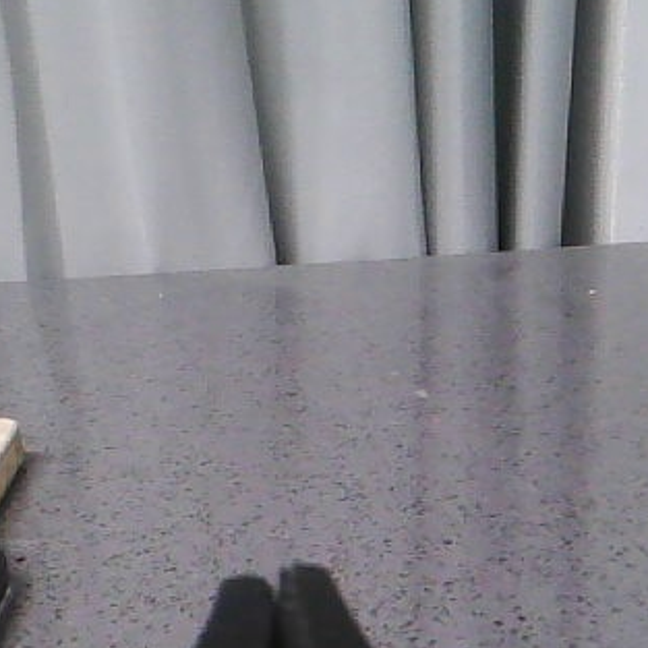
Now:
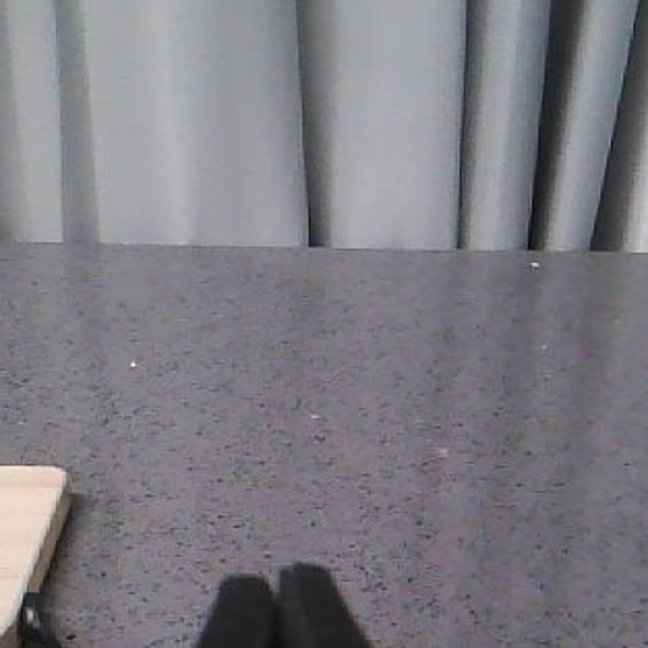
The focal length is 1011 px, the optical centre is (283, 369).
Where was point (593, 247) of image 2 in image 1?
[564, 243]
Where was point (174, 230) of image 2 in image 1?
[140, 261]
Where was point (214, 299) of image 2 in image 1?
[180, 306]
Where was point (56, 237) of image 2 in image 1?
[20, 276]
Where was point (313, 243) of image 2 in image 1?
[281, 262]
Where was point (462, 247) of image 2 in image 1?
[431, 254]
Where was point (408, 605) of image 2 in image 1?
[393, 508]
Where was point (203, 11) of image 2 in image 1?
[153, 32]
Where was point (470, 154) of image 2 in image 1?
[430, 158]
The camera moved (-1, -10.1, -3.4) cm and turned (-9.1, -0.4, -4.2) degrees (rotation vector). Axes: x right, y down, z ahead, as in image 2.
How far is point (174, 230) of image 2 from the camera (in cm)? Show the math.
Same point in image 1: (140, 261)
Lens distortion: small
With the camera's turn undone = (140, 261) rotated by (9.1, 0.4, 4.2) degrees = (157, 84)
Shift in y = 84 − 230 = -146 px
Pixels from centre = 84 − 369 = -285 px
Depth = (focal length × move down − pixels from centre × move ahead) / shift = (1011 × (-10.1) − (-285) × (-3.4)) / (-146) = (-10211.1 − 969) / (-146) = -11180.1 / (-146) = 76.6 cm
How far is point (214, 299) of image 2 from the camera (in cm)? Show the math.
Same point in image 1: (180, 306)
Lens distortion: small
With the camera's turn undone = (180, 306) rotated by (9.1, 0.4, 4.2) degrees = (196, 135)
Shift in y = 135 − 299 = -164 px
Pixels from centre = 135 − 369 = -234 px
Depth = (focal length × move down − pixels from centre × move ahead) / shift = (1011 × (-10.1) − (-234) × (-3.4)) / (-164) = (-10211.1 − 795.6) / (-164) = -11006.7 / (-164) = 67.1 cm
